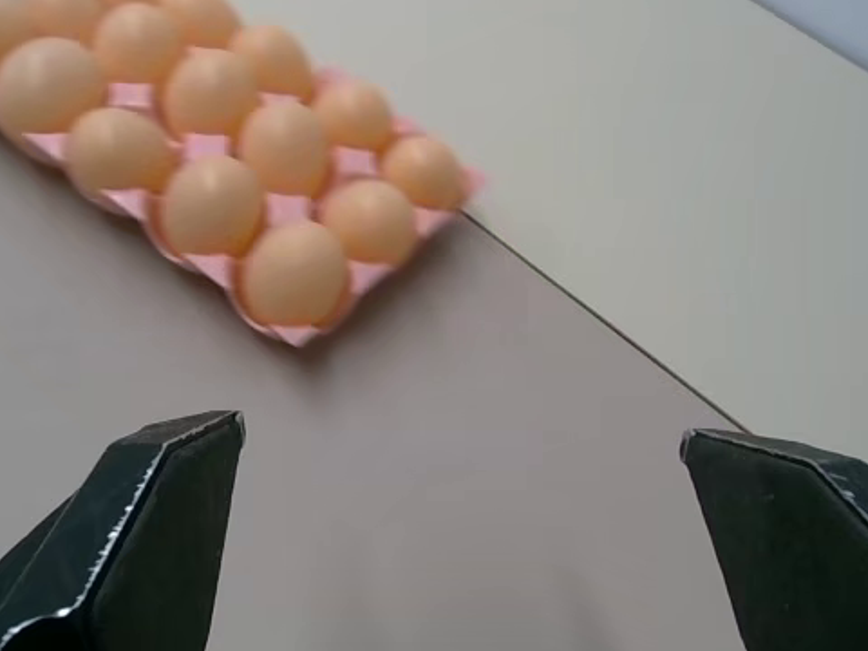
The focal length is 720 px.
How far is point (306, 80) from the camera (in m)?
0.34
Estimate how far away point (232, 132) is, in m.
0.31
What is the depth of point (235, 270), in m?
0.28
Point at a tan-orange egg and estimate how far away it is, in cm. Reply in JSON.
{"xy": [295, 273], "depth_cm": 27.1}
